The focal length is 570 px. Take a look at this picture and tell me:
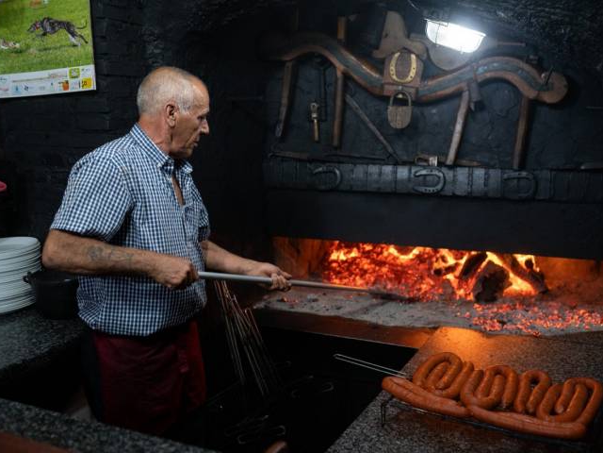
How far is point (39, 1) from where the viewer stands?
3.80 m

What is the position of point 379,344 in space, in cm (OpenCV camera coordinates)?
(59, 89, 429)

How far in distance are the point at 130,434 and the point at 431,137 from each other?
3.52 meters

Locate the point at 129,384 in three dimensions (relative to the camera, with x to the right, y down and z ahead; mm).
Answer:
(-854, 784, 2821)

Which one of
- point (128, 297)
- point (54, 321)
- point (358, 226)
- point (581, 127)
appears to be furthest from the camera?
point (358, 226)

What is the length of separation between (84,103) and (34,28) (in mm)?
649

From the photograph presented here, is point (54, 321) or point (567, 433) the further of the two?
point (54, 321)

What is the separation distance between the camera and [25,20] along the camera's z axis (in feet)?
12.7

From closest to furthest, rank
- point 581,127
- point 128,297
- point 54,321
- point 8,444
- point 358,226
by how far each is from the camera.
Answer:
point 8,444
point 128,297
point 54,321
point 581,127
point 358,226

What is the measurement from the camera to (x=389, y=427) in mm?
2380

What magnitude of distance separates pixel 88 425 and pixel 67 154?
2.29 metres

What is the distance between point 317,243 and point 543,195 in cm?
228

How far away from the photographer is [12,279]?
3.56 m

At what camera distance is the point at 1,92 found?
13.3 feet

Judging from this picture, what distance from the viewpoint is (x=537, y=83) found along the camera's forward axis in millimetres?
4225

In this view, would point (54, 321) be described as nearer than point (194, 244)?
No

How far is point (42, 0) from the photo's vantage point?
378cm

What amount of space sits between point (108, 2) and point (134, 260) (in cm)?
205

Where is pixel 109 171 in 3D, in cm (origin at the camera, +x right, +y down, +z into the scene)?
(-85, -24, 251)

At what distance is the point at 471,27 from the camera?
377 centimetres

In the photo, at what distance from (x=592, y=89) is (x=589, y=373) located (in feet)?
7.41

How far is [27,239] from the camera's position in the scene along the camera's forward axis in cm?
388
